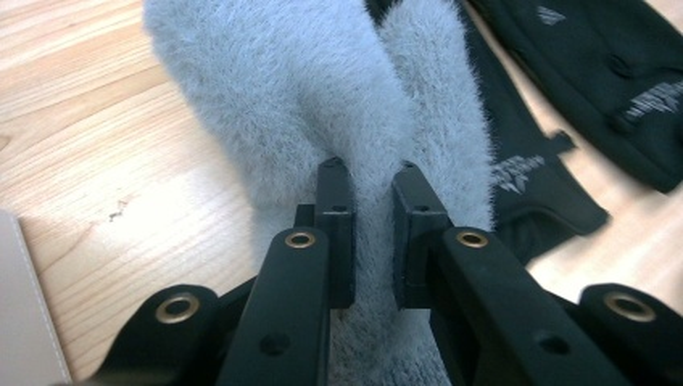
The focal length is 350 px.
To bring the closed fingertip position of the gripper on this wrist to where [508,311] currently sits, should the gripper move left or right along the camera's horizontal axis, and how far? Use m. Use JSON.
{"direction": "right", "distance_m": 0.016}

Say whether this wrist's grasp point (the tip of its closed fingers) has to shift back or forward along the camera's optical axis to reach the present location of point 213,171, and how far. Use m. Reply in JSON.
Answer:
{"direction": "forward", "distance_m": 0.060}

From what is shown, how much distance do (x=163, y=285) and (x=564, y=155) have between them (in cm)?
21.1

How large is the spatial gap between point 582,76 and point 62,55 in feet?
0.938

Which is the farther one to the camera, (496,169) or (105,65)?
(105,65)

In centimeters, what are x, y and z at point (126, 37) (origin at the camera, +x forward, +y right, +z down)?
(19.5, -12.1, -8.8)

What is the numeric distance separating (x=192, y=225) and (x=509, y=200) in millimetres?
145

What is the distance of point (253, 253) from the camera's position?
6.24 inches

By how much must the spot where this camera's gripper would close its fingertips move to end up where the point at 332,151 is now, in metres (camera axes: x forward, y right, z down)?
(0.001, -0.013, -0.015)

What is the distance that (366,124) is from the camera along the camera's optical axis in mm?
105

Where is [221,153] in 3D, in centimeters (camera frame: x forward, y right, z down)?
(17.5, -6.0, -2.0)

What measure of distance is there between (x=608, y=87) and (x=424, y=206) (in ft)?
0.583

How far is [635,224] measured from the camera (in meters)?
0.178

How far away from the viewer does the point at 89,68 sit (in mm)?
186

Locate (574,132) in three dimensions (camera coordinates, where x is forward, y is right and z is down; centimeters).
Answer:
(19.4, 13.0, -3.4)

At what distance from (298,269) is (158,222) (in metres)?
0.121

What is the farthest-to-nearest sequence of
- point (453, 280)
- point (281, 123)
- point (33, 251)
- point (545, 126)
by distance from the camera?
1. point (545, 126)
2. point (33, 251)
3. point (281, 123)
4. point (453, 280)

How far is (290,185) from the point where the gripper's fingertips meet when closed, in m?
0.027

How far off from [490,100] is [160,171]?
17.0cm

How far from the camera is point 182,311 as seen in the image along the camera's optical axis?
0.061 meters

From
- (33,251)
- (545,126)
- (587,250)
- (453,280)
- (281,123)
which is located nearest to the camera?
(453,280)

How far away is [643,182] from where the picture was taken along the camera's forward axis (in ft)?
0.594

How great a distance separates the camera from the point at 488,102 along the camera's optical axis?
17.9cm

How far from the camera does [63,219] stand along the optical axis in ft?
0.516

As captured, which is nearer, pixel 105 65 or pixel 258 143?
pixel 258 143

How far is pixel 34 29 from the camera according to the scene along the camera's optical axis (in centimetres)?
19.2
